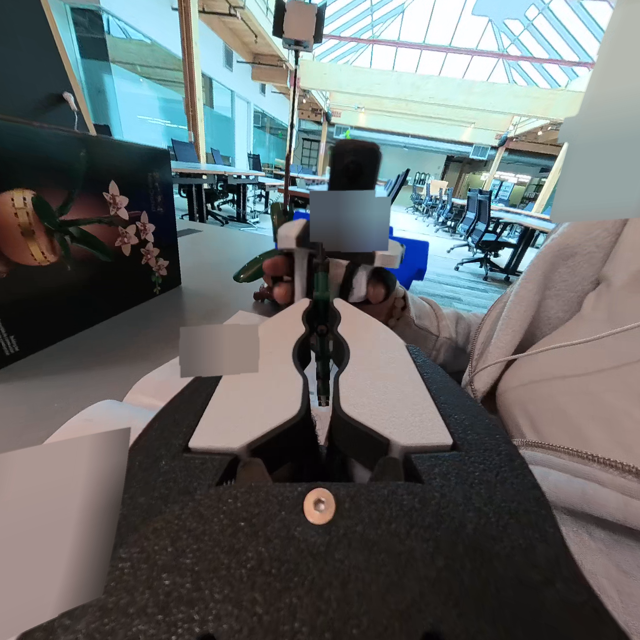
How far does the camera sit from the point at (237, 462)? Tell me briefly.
Around 6 cm.
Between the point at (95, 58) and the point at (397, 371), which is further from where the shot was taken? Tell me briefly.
I'd go with the point at (95, 58).
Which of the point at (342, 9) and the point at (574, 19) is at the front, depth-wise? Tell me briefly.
The closer one is the point at (574, 19).
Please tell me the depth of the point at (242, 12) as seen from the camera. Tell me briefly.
Its depth is about 456 cm.
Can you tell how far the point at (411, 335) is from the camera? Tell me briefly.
I'd estimate 32 cm.
